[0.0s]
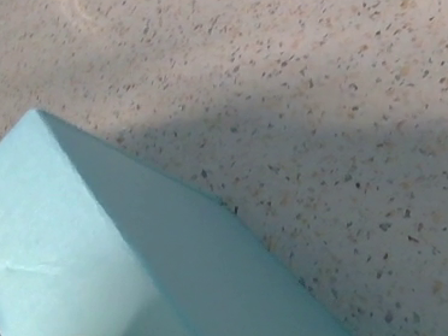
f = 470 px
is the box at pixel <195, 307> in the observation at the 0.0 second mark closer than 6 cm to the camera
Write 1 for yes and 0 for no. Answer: 0
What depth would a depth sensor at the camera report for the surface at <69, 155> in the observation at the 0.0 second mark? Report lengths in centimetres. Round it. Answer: 13 cm
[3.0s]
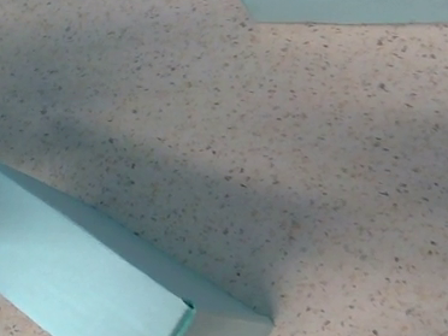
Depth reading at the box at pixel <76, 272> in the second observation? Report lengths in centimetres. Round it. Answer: 20 cm
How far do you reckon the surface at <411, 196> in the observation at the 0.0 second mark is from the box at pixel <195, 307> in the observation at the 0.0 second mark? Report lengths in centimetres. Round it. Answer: 11 cm
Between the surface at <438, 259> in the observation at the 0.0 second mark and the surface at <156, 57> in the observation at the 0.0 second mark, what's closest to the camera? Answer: The surface at <438, 259> in the observation at the 0.0 second mark
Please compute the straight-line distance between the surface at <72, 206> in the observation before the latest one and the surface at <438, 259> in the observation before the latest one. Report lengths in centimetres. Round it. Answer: 12 cm
